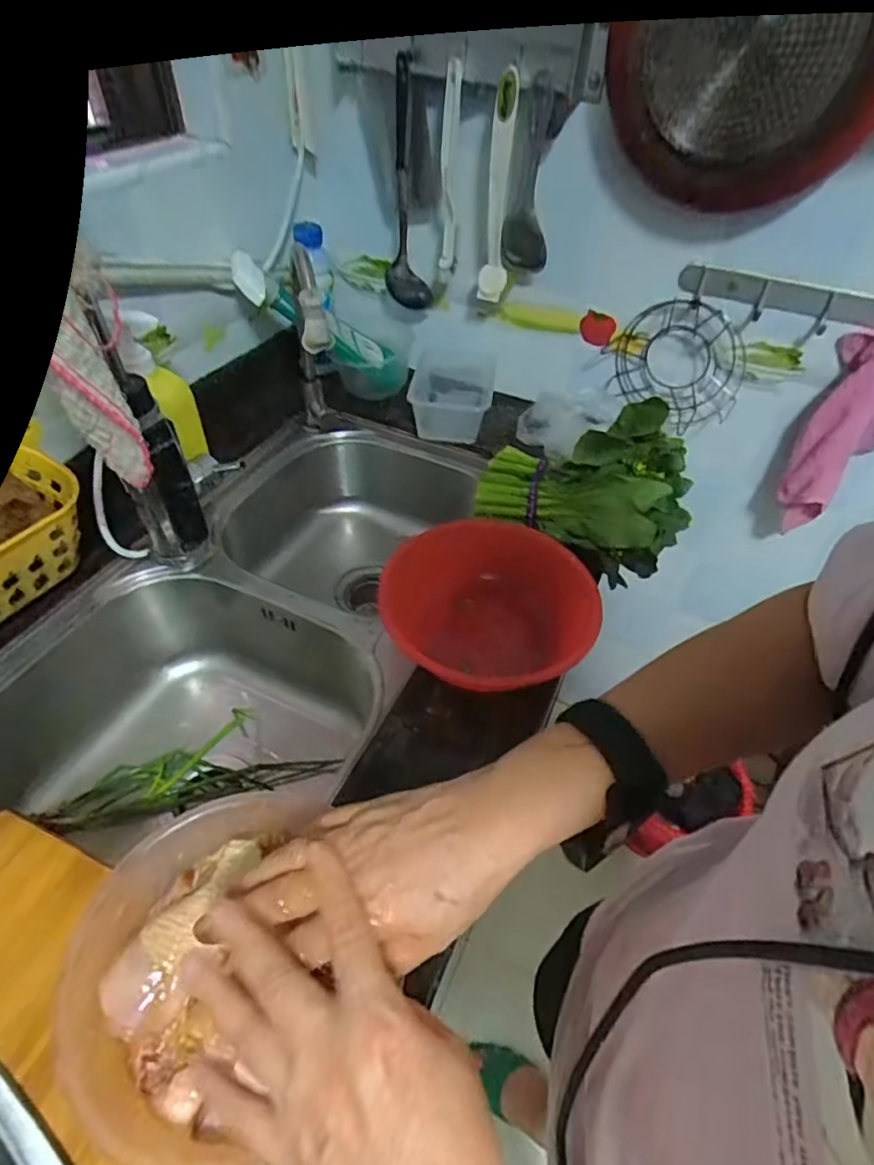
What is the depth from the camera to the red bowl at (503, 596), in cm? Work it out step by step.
Edges: (377, 605), (603, 605)
Physical size across the view: about 22.7 cm
Size in the image = 603 - 377 = 226 px
Focal length: about 580 px
Depth = focal length * physical size / size in the image = 580 * 22.7 / 226 = 58.3 cm
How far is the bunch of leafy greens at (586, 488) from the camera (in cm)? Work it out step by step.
Edges: (476, 516), (685, 445)
Physical size across the view: about 24.4 cm
Size in the image = sqrt((685 - 476)^2 + (516 - 445)^2) = 221 px
Depth = focal length * physical size / size in the image = 580 * 24.4 / 221 = 64.0 cm
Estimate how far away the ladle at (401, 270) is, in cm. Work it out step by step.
Edges: (398, 52), (422, 311)
Physical size across the view: about 36.9 cm
Size in the image = sqrt((422 - 398)^2 + (311 - 52)^2) = 260 px
Depth = focal length * physical size / size in the image = 580 * 36.9 / 260 = 82.3 cm
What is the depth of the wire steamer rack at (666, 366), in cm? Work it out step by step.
Edges: (604, 352), (744, 352)
Physical size across the view: about 21.2 cm
Size in the image = 744 - 604 = 140 px
Depth = focal length * physical size / size in the image = 580 * 21.2 / 140 = 87.8 cm
